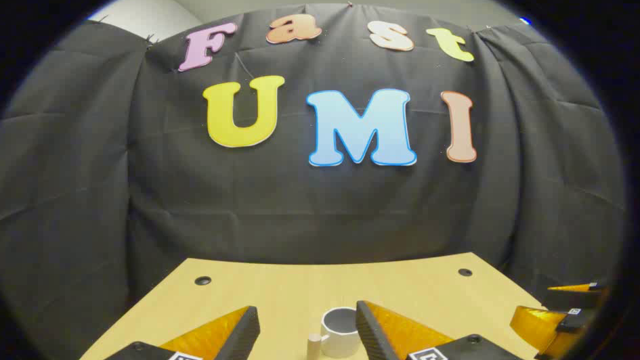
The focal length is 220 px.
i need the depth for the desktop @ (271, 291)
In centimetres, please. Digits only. 54.5
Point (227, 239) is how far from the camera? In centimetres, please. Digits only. 76.9
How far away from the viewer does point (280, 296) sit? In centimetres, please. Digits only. 52.7
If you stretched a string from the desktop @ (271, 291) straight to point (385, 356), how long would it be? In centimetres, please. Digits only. 58.7
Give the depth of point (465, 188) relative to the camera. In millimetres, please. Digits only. 741
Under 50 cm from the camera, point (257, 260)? No.
